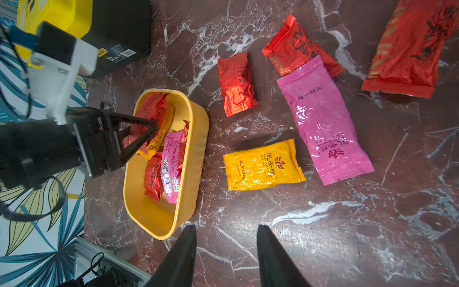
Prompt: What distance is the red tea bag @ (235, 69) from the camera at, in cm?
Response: 25.8 cm

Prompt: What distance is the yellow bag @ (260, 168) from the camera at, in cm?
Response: 22.5 cm

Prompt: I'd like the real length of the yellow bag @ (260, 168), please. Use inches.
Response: 4.1 in

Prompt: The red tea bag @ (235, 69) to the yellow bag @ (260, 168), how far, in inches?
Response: 5.9 in

